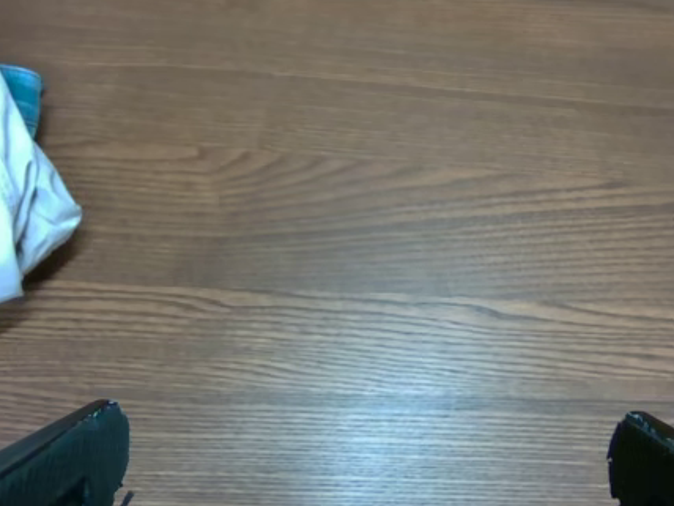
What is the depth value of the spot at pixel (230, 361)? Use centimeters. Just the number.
34.3
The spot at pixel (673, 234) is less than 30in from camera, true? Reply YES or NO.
YES
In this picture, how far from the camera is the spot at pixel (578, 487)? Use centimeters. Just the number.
32.1
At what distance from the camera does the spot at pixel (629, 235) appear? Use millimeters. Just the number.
414
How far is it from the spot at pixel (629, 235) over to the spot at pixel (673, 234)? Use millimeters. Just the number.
43
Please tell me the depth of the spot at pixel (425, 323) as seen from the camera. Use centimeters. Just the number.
36.5
